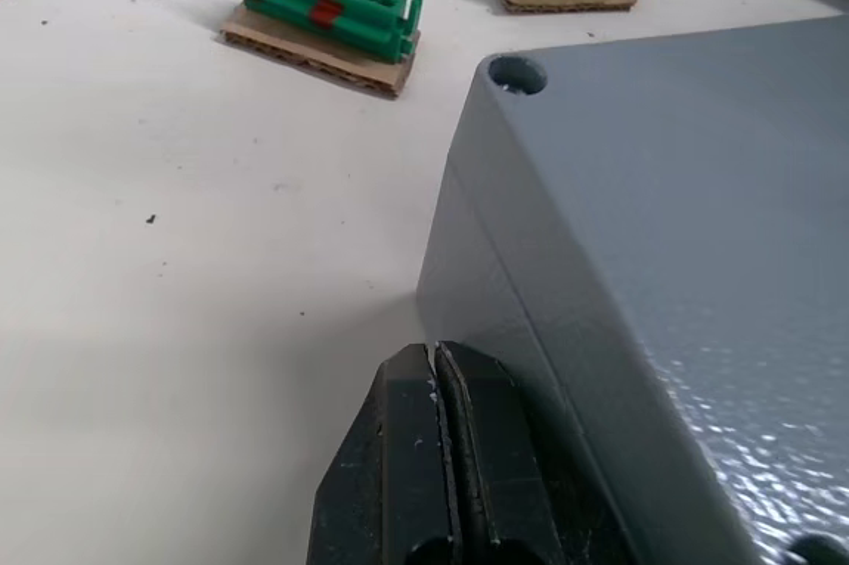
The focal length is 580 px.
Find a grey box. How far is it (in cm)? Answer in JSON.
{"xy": [640, 238], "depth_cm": 6.5}
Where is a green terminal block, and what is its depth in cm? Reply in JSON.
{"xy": [352, 12], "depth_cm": 14.7}
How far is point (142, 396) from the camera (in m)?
0.109
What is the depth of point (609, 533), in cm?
6.3
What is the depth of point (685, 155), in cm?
7.0
